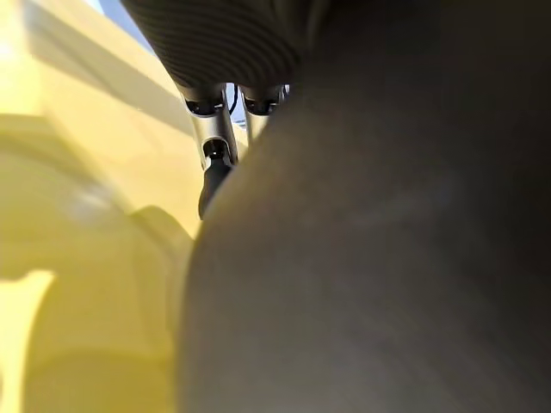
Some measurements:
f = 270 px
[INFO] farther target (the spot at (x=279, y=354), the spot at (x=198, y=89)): The spot at (x=198, y=89)
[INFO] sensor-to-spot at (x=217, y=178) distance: 13.0 centimetres
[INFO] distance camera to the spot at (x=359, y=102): 6.0 centimetres
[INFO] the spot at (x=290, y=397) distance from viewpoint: 6.3 centimetres
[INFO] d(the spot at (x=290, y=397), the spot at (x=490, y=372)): 4.1 centimetres
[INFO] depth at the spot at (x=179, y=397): 10.5 centimetres
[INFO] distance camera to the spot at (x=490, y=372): 4.3 centimetres
